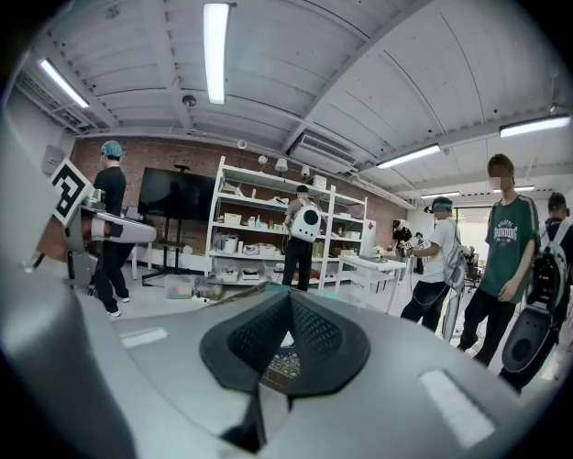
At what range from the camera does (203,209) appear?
1.902 meters

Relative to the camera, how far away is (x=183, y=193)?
1.780 m

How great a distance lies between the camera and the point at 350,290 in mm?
2442

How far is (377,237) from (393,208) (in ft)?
4.743

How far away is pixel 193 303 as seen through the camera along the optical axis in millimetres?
1437

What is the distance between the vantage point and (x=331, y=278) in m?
2.569

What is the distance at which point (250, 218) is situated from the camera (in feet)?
6.784

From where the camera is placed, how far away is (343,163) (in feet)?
8.422

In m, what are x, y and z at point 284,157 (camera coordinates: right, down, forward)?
(-0.043, -1.449, 2.586)

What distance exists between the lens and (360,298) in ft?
6.922

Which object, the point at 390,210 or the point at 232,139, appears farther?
the point at 390,210

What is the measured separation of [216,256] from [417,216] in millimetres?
6492

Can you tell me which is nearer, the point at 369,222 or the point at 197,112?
the point at 197,112

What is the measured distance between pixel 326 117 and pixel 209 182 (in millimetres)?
2074

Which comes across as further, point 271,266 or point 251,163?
point 251,163

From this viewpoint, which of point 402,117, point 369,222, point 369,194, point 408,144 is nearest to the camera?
point 402,117

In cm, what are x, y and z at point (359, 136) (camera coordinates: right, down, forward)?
(129.7, -165.5, 199.0)

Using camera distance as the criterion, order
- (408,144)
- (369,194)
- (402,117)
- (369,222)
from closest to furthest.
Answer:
(402,117) < (408,144) < (369,222) < (369,194)

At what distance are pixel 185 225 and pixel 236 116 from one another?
212.1 cm

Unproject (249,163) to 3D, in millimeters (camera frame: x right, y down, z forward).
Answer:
(-727, -1284, 2516)

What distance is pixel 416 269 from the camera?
3757 mm

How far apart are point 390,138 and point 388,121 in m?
0.425

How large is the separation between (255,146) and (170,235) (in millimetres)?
2269
